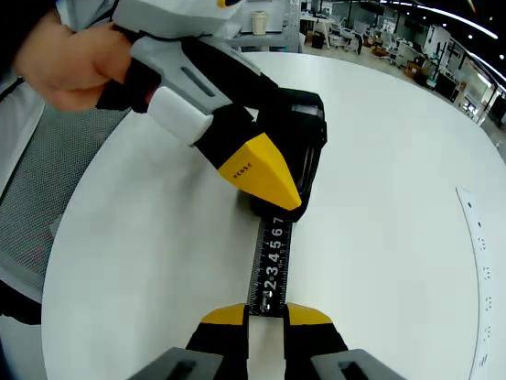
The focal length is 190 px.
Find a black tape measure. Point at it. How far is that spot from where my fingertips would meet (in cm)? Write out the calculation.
Where the fingertips would meet: at (274, 301), depth ≈ 12.5 cm
Black tape measure: at (268, 287), depth ≈ 11.5 cm
Ahead = object depth - fingertip depth = 11.5 - 12.5 = -1.0 cm
Right of the fingertips ≈ -0.4 cm
Down from the fingertips ≈ -1.6 cm
Total distance = √(ahead² + right² + down²) = √((-1.0)² + (-0.4)² + (-1.6)²) = 1.9 cm
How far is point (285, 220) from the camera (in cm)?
14.2
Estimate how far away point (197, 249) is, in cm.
14.7
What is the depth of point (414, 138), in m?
0.228
